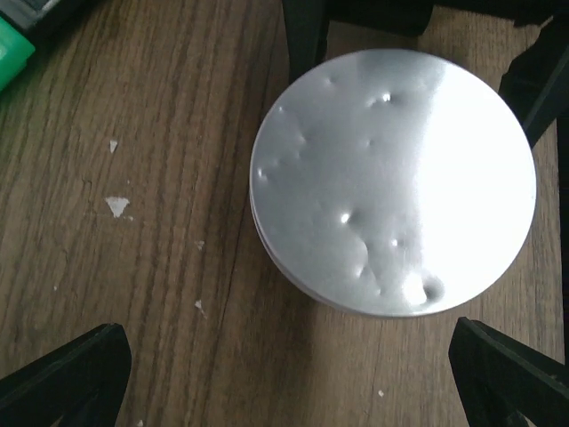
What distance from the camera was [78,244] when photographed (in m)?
0.210

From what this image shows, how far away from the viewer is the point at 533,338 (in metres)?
0.180

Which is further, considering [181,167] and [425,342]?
[181,167]

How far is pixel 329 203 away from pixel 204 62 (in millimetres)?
177

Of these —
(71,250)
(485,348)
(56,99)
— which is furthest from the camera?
(56,99)

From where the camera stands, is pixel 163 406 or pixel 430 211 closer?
pixel 430 211

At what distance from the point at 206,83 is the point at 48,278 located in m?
0.156

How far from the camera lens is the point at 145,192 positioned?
21.4 centimetres

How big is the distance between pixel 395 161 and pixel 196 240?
13.6cm

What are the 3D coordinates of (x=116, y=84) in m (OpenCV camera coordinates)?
(-0.116, -0.089, 0.233)

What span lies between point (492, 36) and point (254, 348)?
241 mm

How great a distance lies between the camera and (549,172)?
199 millimetres

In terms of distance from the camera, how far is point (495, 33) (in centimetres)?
22.1

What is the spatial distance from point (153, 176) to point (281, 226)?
143mm

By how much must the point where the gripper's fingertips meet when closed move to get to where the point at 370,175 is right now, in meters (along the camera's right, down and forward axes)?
(0.024, -0.047, 0.008)

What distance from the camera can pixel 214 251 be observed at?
0.203 metres

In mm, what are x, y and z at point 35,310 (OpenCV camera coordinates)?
(-149, 55, 203)

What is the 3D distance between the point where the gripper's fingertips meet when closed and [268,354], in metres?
0.102

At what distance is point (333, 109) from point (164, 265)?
14.2 cm

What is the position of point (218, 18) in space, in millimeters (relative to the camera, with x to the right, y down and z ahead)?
(-48, -137, 239)

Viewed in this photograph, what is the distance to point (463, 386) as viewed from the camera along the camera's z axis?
90mm

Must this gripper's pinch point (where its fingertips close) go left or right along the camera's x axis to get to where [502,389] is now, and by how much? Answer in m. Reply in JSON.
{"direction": "right", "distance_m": 0.046}

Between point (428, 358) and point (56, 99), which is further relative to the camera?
point (56, 99)

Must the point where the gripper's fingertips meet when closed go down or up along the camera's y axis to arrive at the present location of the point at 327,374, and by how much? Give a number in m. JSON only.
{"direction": "down", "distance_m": 0.049}

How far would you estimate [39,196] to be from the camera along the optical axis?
0.219 m

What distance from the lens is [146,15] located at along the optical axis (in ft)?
0.800

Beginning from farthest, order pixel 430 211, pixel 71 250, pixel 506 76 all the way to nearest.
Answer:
pixel 71 250, pixel 506 76, pixel 430 211
